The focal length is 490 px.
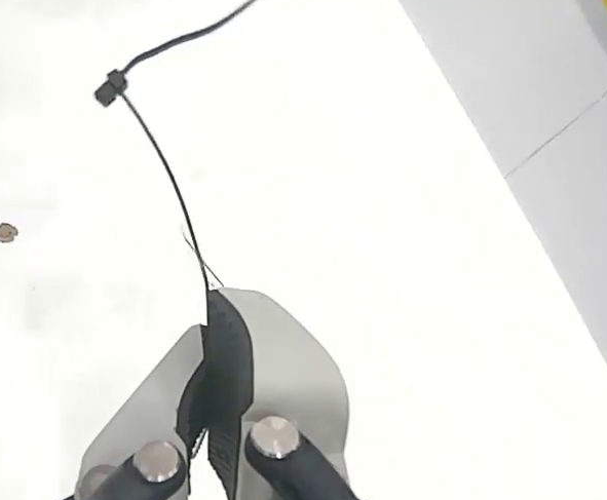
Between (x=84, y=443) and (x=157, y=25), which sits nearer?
(x=84, y=443)

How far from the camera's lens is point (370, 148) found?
39.1 centimetres

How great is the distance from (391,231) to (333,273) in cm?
6.1

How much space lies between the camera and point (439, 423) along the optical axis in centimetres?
36.9

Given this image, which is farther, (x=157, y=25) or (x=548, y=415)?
(x=548, y=415)

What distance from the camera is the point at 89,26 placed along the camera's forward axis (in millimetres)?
313

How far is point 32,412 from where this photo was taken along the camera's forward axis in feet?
0.824

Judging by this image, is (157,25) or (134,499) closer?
(134,499)

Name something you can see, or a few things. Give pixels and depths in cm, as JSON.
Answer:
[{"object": "white counter", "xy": [457, 374], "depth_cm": 38.5}]

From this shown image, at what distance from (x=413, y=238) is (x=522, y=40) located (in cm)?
123.3

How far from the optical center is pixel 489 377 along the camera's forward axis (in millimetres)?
397

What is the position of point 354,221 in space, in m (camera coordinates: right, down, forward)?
(0.035, -0.019, 0.372)

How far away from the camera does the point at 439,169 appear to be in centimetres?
41.5

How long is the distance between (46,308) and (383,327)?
0.227 metres

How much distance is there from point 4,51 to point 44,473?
25.3cm

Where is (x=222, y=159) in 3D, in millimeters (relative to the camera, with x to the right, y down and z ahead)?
(-57, -60, 336)

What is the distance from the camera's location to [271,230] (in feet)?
1.118

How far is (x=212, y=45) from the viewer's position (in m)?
0.350
